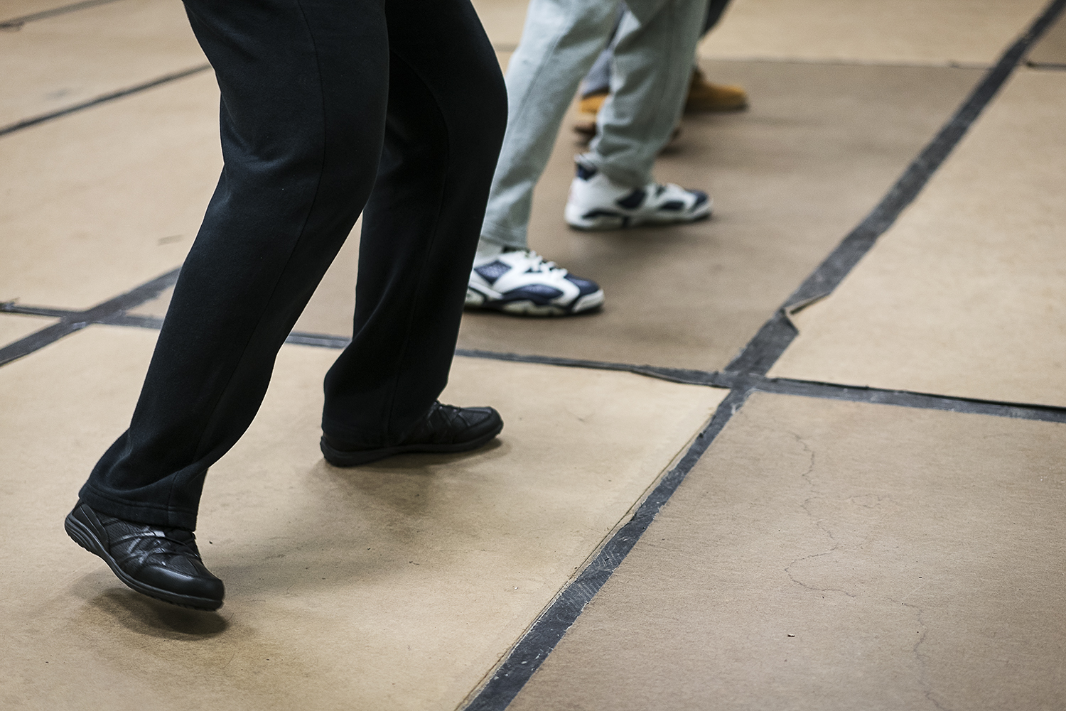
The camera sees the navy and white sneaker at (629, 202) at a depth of 347cm.
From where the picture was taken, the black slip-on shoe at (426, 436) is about 252cm away.
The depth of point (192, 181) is 381cm.
